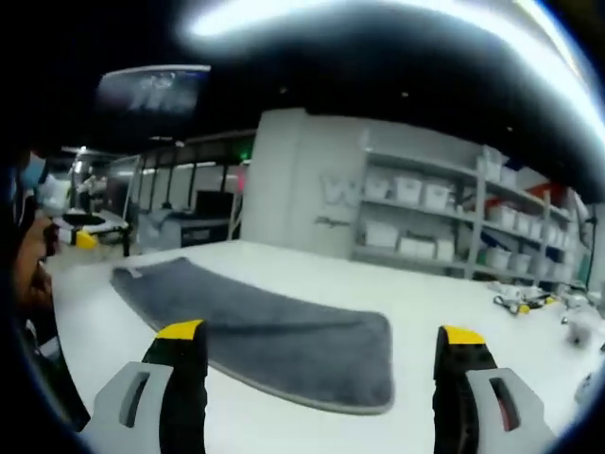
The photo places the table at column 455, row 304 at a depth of 1.8 feet.
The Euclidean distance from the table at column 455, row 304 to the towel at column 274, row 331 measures 2.0 feet.
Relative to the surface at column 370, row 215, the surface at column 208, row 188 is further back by 3.5 feet.
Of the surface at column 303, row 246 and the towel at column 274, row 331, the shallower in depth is the towel at column 274, row 331.
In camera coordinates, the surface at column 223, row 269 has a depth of 2.1 feet.
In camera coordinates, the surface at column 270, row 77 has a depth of 6.7 feet.
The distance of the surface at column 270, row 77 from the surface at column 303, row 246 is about 8.2 feet.
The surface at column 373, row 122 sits 8.5 feet from the camera.
